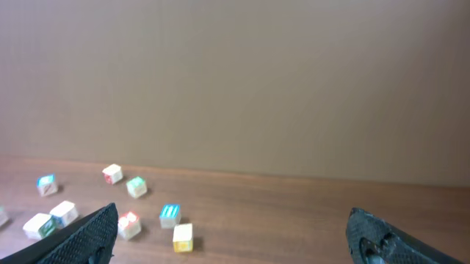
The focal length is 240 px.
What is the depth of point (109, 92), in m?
0.558
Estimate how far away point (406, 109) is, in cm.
48.0
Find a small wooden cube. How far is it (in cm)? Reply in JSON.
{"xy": [183, 229], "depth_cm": 40.0}
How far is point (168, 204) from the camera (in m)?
0.496
